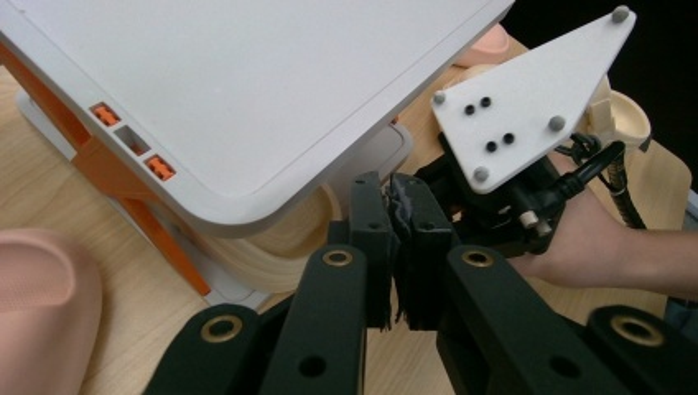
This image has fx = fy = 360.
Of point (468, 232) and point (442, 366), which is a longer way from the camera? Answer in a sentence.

The farther one is point (442, 366).

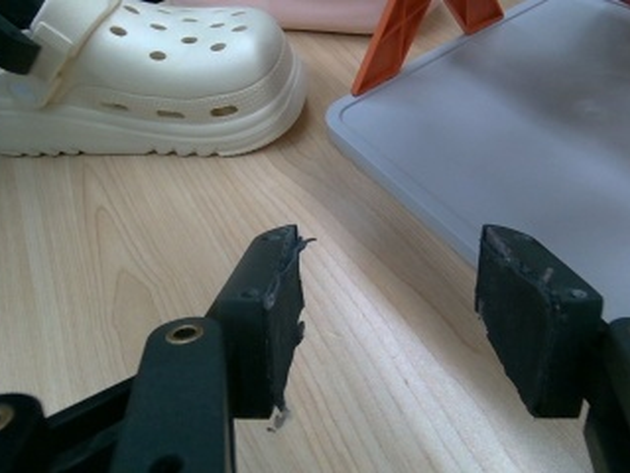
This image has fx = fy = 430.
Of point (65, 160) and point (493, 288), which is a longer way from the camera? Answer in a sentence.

The farther one is point (65, 160).

